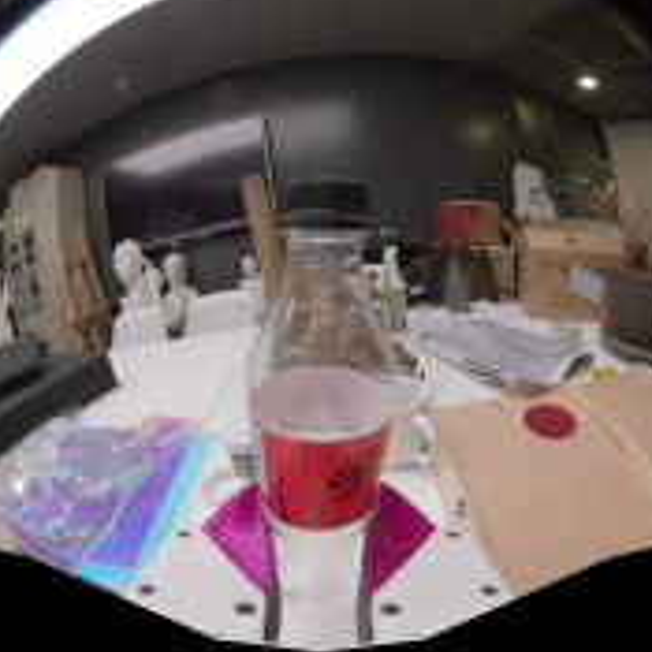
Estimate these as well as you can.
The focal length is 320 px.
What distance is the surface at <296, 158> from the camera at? 2.19 metres
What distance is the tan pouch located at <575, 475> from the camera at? 0.26 metres
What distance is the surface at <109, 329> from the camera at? 2.37 metres
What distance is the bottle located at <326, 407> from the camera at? 0.08 metres
